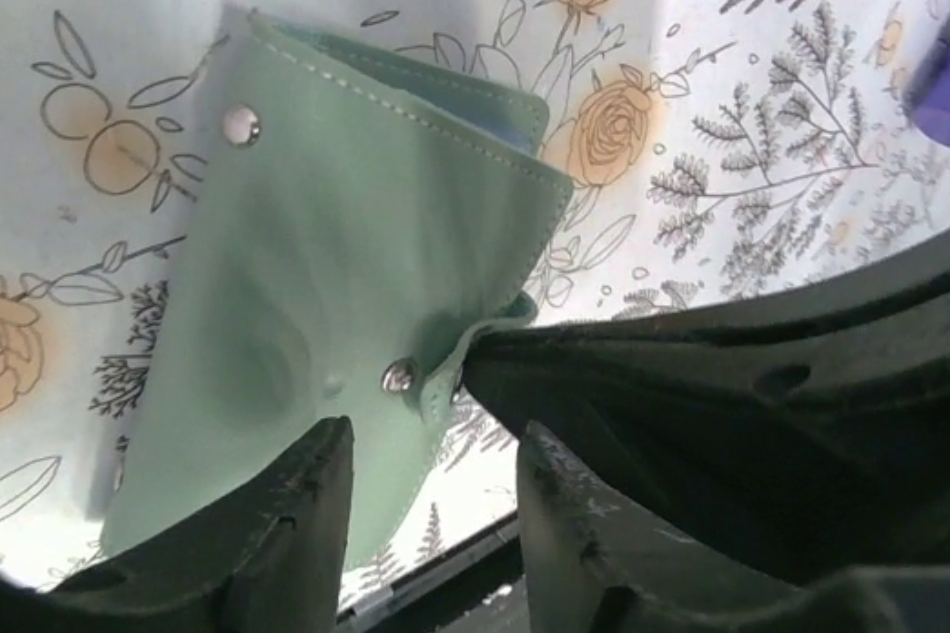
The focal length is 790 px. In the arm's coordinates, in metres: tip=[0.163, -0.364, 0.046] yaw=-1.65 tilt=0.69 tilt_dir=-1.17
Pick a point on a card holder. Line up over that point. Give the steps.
Card holder: pixel (381, 206)
Where the gripper would land: (373, 386)
Gap right in the picture ≈ 0.004 m
Gap up in the picture ≈ 0.039 m
Picture right, in the arm's axes = (cos(yaw), sin(yaw)) = (cos(-1.65), sin(-1.65)) = (-0.079, -0.997)
Picture up, in the arm's axes = (-sin(yaw), cos(yaw)) = (0.997, -0.079)
Move = gap right × picture right + gap up × picture up = 0.004 × (-0.079, -0.997) + 0.039 × (0.997, -0.079) = (0.039, -0.007) m
Target = tip + move = (0.163, -0.364) + (0.039, -0.007) = (0.202, -0.371) m
Length of the move = √(0.039² + (-0.007)²) = 0.040 m
Already lined up (within 0.02 m)? 0.040 ≥ 0.02, so no
